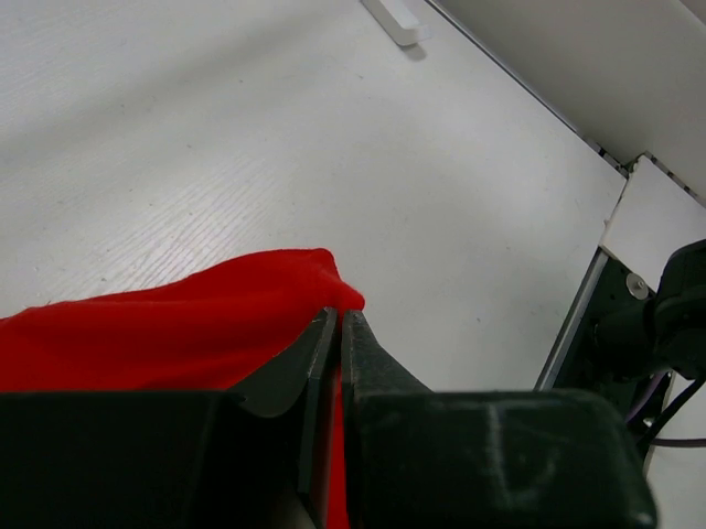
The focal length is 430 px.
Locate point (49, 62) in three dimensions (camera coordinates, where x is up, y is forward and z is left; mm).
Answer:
(161, 329, 236)

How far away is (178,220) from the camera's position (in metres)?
0.317

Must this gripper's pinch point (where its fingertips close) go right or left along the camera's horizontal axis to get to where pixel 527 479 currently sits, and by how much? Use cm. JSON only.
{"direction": "right", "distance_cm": 1.8}

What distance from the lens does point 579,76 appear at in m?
0.543

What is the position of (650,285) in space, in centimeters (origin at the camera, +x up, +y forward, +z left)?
(-1.7, 46.9, -32.3)

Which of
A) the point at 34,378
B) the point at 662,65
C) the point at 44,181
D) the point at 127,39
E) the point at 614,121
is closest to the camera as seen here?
the point at 34,378

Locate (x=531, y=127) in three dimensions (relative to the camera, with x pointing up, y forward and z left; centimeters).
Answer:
(17.1, 51.1, -20.8)

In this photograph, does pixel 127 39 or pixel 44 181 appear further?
pixel 127 39

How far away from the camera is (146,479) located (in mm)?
30

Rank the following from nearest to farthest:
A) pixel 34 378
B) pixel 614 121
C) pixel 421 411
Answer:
pixel 421 411 → pixel 34 378 → pixel 614 121

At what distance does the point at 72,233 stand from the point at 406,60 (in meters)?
0.374

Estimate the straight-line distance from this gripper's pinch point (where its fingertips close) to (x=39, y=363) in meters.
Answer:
0.189

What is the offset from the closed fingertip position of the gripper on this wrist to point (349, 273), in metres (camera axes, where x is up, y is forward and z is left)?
(0.014, 0.201, 0.000)

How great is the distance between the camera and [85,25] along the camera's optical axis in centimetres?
35.1

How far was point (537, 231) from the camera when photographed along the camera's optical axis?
0.446 meters

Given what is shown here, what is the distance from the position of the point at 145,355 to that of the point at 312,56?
1.077 ft

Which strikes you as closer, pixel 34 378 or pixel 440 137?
pixel 34 378

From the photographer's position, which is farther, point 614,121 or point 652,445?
point 614,121

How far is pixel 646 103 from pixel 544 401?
24.91 inches

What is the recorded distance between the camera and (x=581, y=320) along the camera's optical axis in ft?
1.367

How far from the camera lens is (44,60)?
1.075ft

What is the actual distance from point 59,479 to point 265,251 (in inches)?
11.72

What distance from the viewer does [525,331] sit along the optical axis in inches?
15.44

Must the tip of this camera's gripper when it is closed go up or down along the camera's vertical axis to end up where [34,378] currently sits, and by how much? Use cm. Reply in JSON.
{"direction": "down", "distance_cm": 4.2}

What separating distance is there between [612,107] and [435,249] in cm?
35.4

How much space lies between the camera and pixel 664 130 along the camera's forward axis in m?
0.531

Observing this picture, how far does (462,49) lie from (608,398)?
0.419 metres
